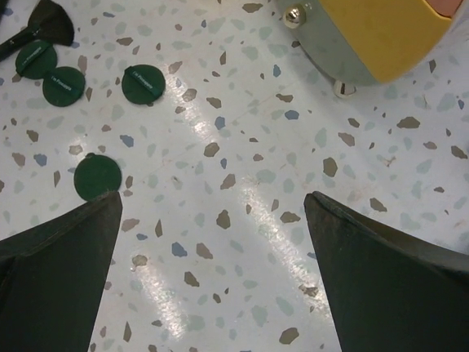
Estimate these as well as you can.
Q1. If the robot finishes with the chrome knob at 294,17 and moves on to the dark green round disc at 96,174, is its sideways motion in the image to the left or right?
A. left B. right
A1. A

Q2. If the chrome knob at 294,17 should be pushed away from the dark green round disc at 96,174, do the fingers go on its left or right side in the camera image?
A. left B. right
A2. A

